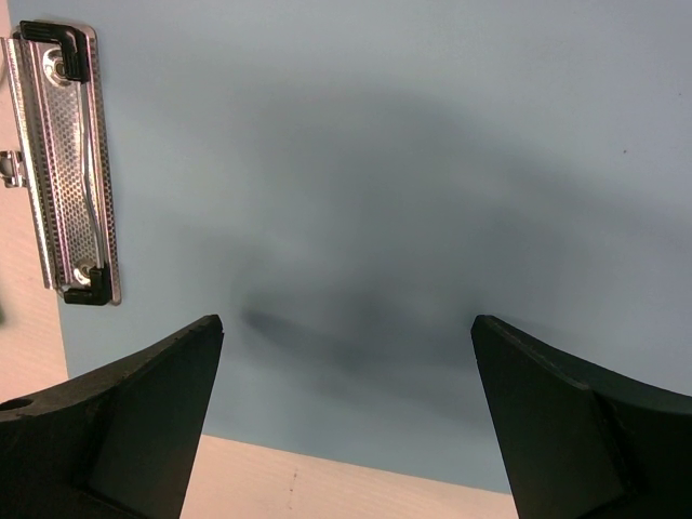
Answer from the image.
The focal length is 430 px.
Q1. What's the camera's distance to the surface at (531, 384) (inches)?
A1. Around 4.1 in

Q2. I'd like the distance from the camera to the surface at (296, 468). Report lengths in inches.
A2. Around 7.4 in

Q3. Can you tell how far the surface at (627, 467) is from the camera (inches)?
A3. Around 2.7 in

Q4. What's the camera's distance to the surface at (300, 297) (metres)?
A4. Around 0.158 m

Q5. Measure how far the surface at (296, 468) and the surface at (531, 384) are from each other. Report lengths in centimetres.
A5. Around 12.5 cm

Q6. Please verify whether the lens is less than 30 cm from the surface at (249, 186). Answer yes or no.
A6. Yes

